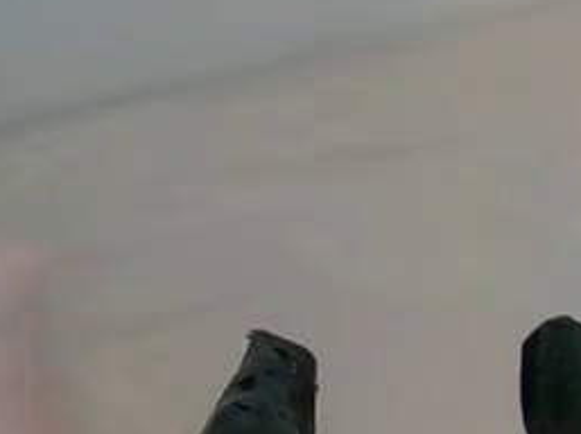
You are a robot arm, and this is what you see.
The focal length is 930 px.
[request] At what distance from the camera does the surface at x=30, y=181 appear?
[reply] Around 0.865 metres.
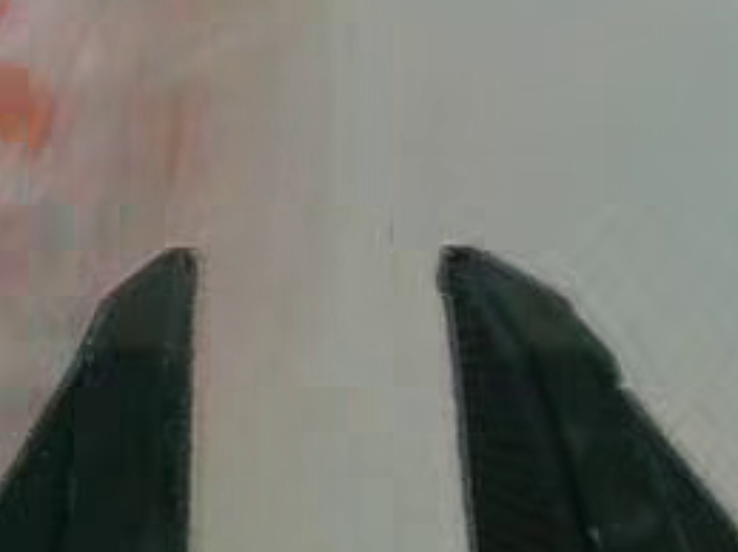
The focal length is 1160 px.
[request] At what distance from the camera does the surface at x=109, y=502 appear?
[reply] Around 0.077 metres.
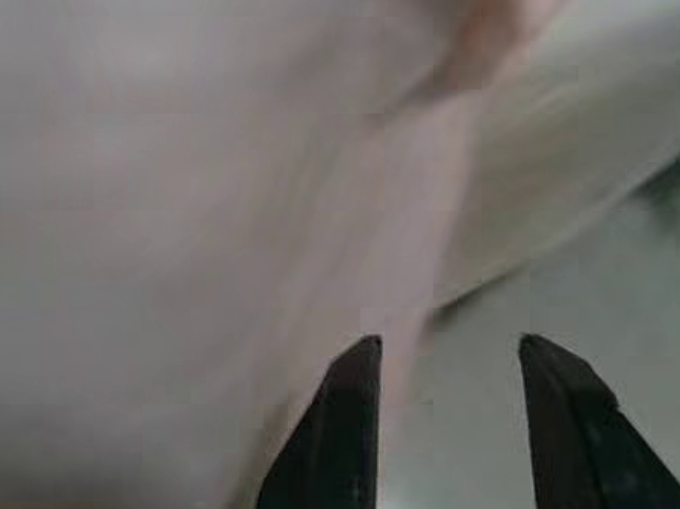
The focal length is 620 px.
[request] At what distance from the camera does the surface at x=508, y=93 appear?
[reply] Around 0.308 metres.
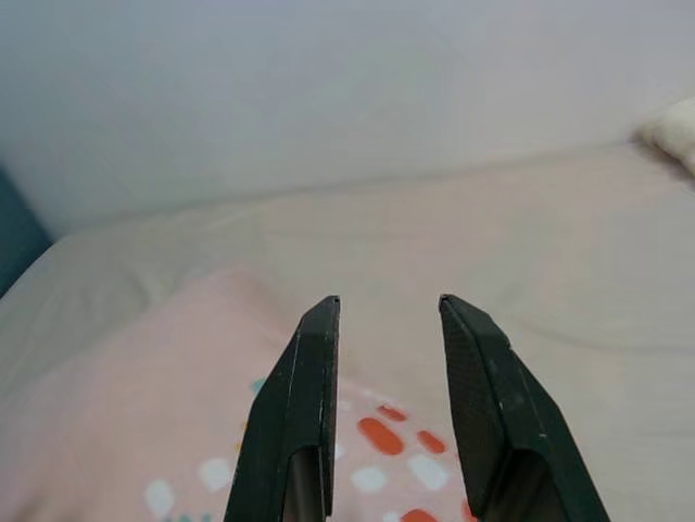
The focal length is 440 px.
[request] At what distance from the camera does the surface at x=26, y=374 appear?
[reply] Around 0.662 metres.
